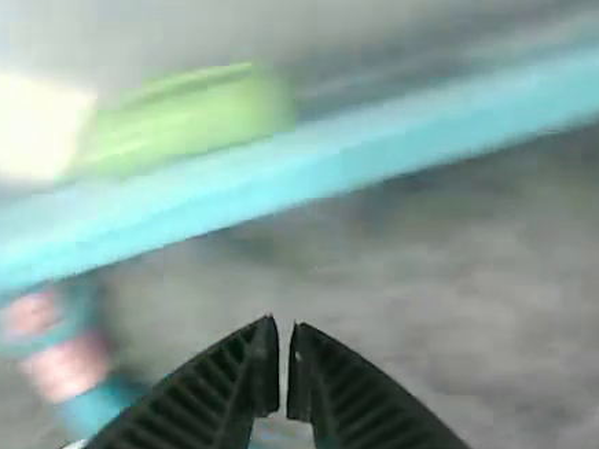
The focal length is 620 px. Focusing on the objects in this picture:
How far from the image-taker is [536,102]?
0.137 metres

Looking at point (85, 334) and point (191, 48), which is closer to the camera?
point (191, 48)

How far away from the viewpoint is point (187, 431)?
100mm

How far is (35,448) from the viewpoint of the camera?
0.188 m

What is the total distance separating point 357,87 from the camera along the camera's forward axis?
138 millimetres

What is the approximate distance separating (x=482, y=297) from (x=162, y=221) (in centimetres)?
8.3

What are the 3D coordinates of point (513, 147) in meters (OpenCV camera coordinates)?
(0.049, -0.018, 0.141)

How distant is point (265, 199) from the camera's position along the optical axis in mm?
151

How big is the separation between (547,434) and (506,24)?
11.4cm

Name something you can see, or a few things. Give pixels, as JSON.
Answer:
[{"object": "clear pouch", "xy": [333, 166]}]

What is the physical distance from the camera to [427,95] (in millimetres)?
138

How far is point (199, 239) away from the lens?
0.156 metres

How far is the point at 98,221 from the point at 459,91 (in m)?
0.092

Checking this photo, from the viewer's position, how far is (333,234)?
153 millimetres

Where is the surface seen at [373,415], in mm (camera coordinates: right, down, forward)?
(13, 33, 104)

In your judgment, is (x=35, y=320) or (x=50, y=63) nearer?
(x=50, y=63)

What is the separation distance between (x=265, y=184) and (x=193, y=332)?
0.048m

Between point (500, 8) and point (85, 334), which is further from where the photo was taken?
point (85, 334)
